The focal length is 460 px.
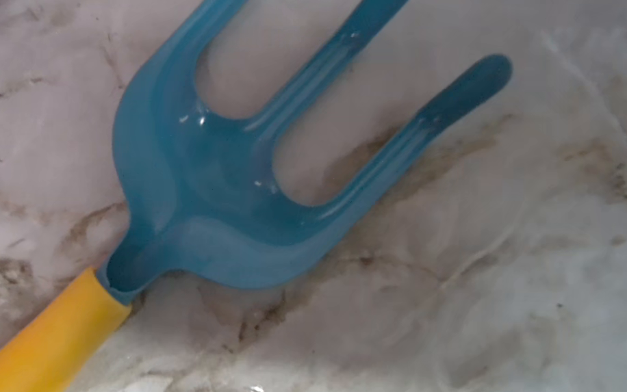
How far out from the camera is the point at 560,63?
15.6 centimetres

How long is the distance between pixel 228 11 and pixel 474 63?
0.237 ft

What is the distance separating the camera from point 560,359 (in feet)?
0.51

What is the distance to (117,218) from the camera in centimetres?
12.8

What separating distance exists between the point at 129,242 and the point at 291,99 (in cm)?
6.0

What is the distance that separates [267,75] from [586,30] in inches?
3.62

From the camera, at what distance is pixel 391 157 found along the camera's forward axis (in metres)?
0.14

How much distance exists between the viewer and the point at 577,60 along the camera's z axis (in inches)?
6.18

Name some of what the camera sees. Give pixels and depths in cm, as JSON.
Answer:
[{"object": "dark-blue rake", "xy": [244, 149], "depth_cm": 13.1}]

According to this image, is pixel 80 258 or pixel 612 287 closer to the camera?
pixel 80 258

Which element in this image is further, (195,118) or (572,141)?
(572,141)

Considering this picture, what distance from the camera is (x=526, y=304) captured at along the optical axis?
153 mm

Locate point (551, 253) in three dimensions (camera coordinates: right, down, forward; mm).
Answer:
(67, 17, 155)

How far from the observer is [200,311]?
13.3cm

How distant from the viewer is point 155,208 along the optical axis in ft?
0.40

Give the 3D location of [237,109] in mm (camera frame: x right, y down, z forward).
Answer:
(-23, -23, 136)

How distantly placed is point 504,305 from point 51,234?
137mm
